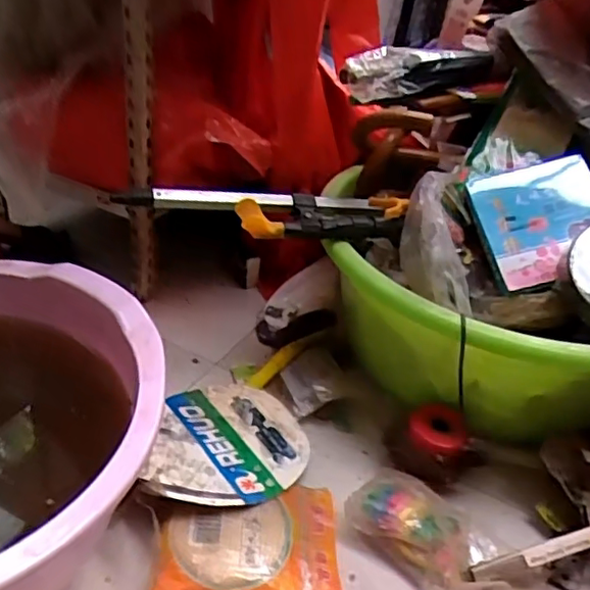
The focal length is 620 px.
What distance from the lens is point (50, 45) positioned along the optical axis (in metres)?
0.727

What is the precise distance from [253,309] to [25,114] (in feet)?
1.300

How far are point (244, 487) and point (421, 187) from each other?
367mm

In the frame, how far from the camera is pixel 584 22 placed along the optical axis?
0.748m

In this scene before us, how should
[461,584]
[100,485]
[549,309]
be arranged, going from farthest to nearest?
1. [549,309]
2. [461,584]
3. [100,485]

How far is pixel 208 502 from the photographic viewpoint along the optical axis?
587 millimetres

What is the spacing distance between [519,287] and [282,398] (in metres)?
0.297

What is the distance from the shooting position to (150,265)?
2.771ft

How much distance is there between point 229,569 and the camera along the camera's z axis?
21.99 inches

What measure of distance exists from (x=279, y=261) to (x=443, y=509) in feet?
1.447

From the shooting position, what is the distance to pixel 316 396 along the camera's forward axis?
0.738 metres

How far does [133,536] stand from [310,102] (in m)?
0.605

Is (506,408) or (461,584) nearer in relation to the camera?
(461,584)

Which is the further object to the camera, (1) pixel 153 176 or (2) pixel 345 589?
(1) pixel 153 176

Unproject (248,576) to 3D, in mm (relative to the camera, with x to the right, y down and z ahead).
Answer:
(-42, 251, 556)

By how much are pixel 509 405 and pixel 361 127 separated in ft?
1.136

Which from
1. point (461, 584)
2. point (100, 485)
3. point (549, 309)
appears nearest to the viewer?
point (100, 485)

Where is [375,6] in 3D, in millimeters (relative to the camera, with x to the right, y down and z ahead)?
(110, -396, 855)

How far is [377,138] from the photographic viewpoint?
2.352 ft

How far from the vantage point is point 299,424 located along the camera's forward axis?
71.8cm

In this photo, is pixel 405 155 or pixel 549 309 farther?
pixel 405 155

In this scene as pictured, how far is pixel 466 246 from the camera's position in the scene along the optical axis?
0.691 m

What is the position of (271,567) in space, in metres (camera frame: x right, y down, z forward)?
(-0.022, 0.248, 0.566)
